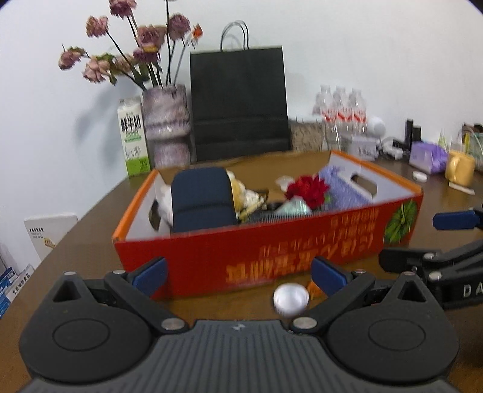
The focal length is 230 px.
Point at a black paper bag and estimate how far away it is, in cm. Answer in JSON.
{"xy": [238, 102], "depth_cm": 55.7}
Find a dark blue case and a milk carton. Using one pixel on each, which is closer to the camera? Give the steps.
Dark blue case: pixel (201, 199), depth ≈ 24.7 cm
Milk carton: pixel (133, 136), depth ≈ 58.1 cm
Depths: 24.7 < 58.1
Closer to the camera: dark blue case
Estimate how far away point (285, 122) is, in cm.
57.8
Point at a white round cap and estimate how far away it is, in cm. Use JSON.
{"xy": [290, 299], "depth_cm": 17.5}
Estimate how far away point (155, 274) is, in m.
0.12
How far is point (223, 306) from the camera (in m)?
0.18
